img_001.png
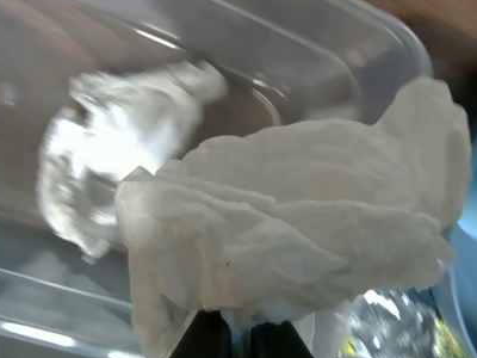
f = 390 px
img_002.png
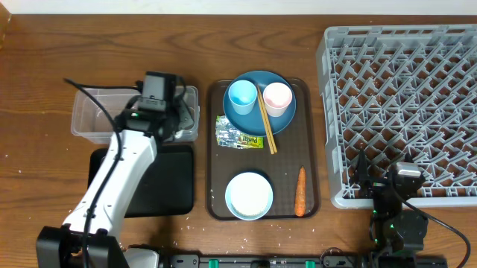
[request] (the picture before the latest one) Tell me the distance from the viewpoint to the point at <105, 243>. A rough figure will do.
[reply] Approx. 19 cm
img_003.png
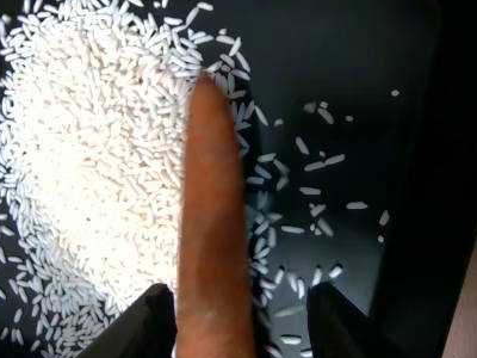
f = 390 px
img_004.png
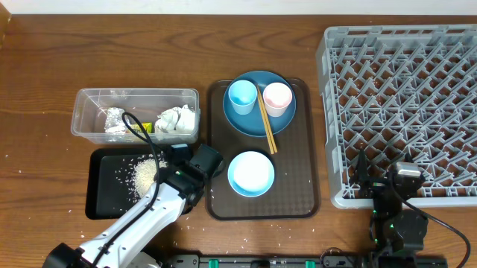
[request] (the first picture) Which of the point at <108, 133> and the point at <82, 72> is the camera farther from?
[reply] The point at <82, 72>
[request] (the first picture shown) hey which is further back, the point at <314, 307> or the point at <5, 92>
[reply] The point at <5, 92>
